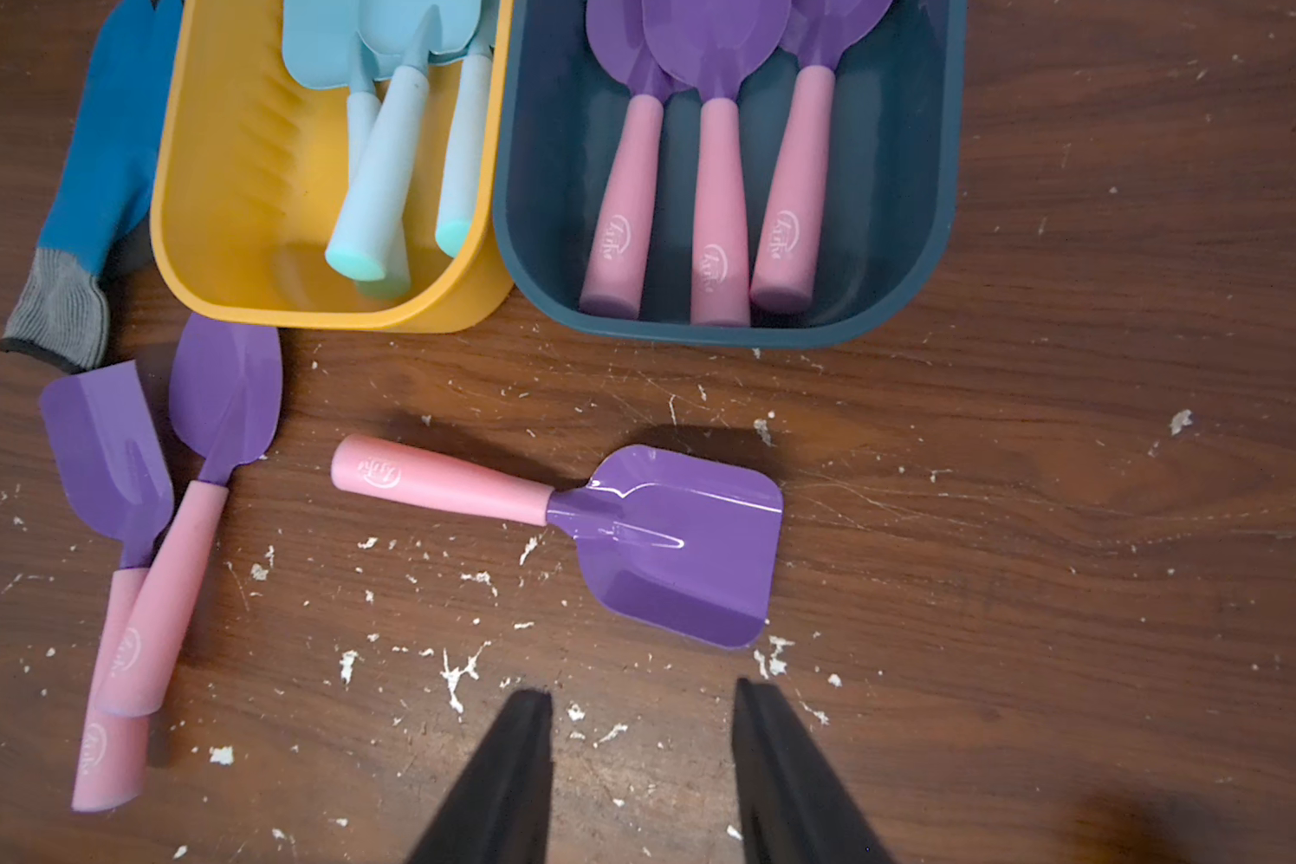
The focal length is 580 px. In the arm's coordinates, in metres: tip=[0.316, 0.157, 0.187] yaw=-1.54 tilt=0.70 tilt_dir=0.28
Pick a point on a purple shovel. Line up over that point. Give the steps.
Purple shovel: pixel (671, 553)
Spot straight below the gripper: (701, 604)
Gap right in the picture: about -0.012 m
Gap up in the picture: about 0.018 m
Picture right, in the arm's axes = (cos(yaw), sin(yaw)) = (cos(-1.54), sin(-1.54)) = (0.031, -1.000)
Picture up, in the arm's axes = (-sin(yaw), cos(yaw)) = (1.000, 0.031)
Move = gap right * picture right + gap up * picture up = -0.012 * (0.031, -1.000) + 0.018 * (1.000, 0.031) = (0.018, 0.013) m
Goal = tip + move = (0.316, 0.157) + (0.018, 0.013) = (0.334, 0.170) m
Distance to move = sqrt(0.018^2 + 0.013^2) = 0.022 m
Lined up already (within 0.02 m)? 0.022 >= 0.02, so no
